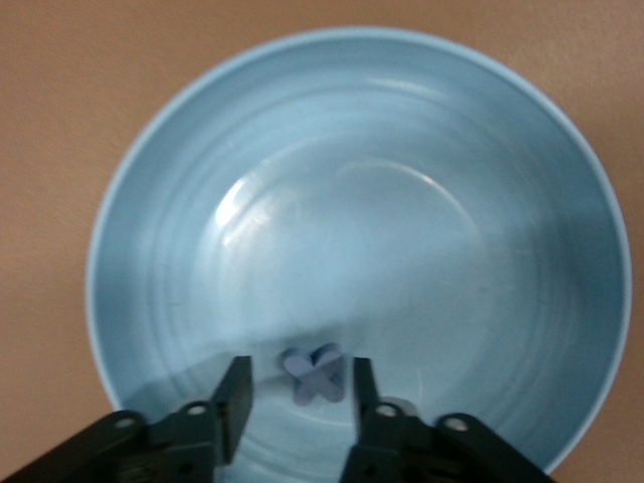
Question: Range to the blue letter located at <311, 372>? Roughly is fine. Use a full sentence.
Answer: In camera coordinates, the blue letter located at <311, 372> has a depth of 0.16 m.

